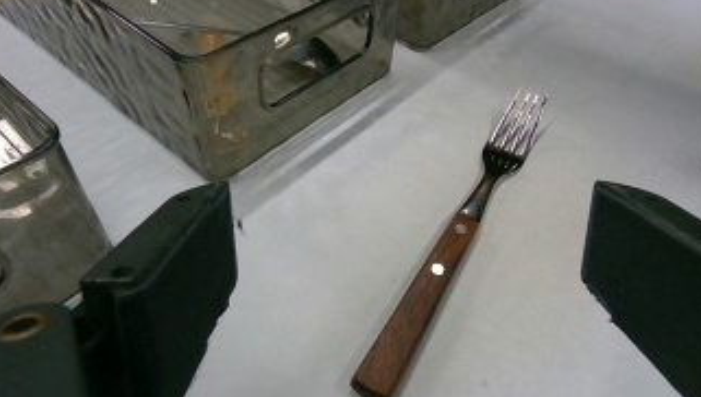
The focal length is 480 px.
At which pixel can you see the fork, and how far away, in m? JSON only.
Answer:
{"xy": [457, 249], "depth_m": 0.218}

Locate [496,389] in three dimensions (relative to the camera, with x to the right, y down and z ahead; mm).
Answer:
(58, 75, 186)

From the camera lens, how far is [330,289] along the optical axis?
21.3 centimetres

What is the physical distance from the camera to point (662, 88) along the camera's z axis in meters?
0.328

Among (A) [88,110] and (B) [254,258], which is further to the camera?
(A) [88,110]

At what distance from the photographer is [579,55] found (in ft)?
1.150

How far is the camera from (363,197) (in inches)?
9.76

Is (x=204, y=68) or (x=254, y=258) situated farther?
(x=254, y=258)

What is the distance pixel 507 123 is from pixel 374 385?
18.6 centimetres

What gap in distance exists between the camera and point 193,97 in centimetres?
20.7

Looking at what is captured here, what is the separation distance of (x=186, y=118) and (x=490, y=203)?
0.157 m

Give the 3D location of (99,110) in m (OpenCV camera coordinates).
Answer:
(-0.147, -0.052, 0.282)

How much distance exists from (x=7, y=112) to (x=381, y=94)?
196 mm

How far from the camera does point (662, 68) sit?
1.132ft

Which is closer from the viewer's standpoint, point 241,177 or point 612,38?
point 241,177

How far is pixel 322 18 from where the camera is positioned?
0.232 meters

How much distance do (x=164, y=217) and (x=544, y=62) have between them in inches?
13.02

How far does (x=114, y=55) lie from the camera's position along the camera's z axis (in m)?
0.239
